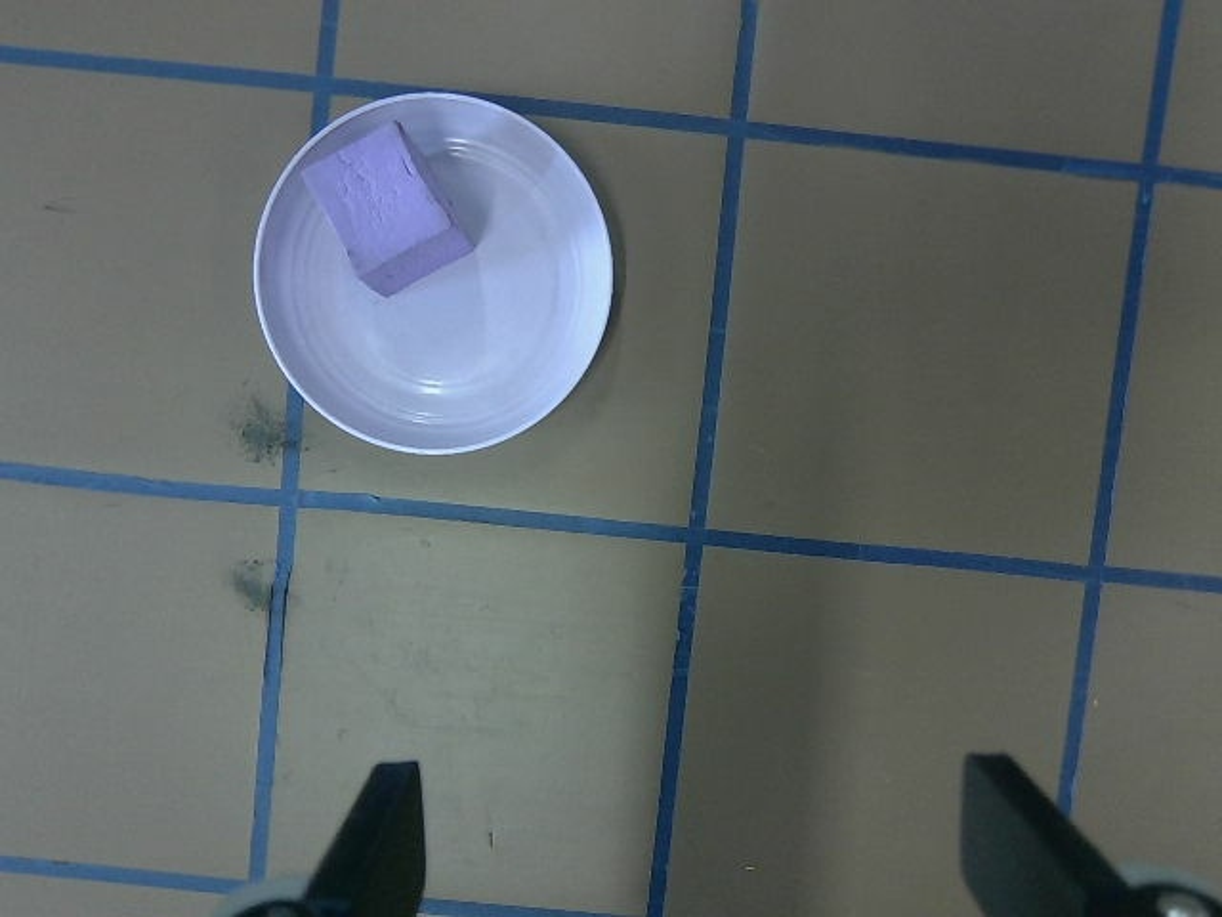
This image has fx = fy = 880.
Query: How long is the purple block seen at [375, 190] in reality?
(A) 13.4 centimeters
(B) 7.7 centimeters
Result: B
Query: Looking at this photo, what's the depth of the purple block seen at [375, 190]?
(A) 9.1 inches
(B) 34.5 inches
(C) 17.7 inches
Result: C
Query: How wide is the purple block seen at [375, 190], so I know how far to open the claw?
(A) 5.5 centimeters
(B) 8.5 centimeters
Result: A
